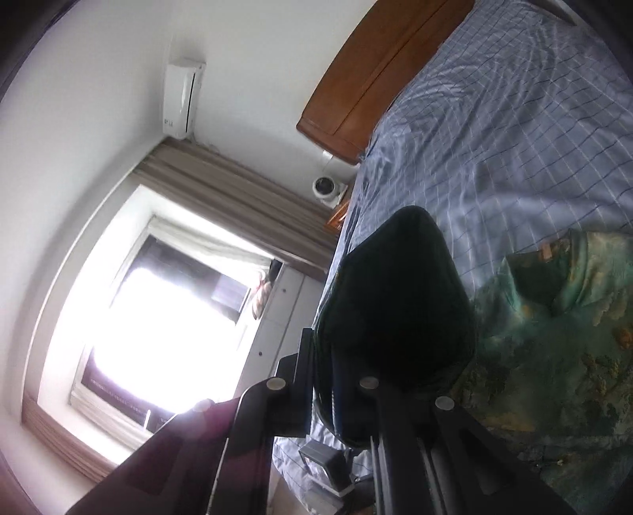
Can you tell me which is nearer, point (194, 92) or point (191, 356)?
point (194, 92)

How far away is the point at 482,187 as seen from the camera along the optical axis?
45.4cm

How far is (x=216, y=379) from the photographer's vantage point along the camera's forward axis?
2.296 meters

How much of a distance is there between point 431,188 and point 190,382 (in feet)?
9.117

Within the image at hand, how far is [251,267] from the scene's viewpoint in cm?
257.1

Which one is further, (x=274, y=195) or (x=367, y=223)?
(x=274, y=195)

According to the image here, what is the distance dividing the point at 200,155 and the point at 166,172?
0.396 m

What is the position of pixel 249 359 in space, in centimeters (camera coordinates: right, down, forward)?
(-56.5, 70.4, 180.7)

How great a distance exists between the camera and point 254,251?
247.3 centimetres

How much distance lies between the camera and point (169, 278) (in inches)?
99.98

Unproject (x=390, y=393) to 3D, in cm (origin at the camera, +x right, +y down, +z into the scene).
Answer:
(2.3, 4.0, 7.0)

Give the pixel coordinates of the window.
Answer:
[166,329]

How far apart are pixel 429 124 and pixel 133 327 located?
3.175 m

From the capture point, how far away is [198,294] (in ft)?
8.657

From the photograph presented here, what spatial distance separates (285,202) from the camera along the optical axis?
226.8cm

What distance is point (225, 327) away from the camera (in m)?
2.638

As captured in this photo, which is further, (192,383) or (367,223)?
(192,383)

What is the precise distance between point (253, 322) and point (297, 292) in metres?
0.484
